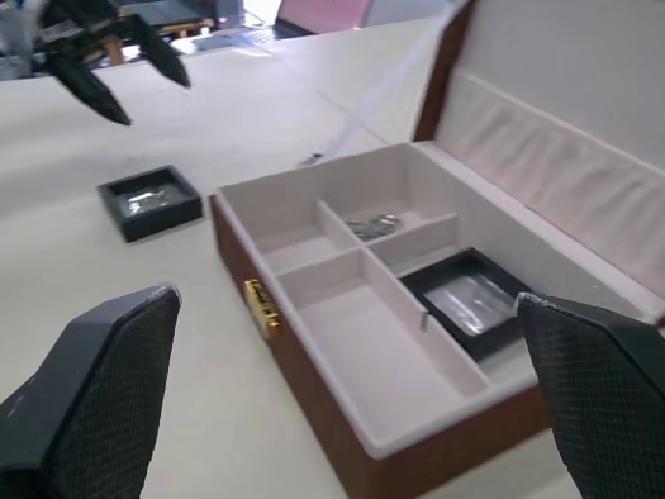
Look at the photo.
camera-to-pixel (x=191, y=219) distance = 41.3 centimetres.
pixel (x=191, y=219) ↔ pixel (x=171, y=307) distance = 33.2 centimetres.
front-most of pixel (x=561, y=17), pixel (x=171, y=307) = Pixel (x=171, y=307).
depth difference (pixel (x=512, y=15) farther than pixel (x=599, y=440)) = 26.3 centimetres.
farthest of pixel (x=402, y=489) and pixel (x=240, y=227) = Pixel (x=240, y=227).
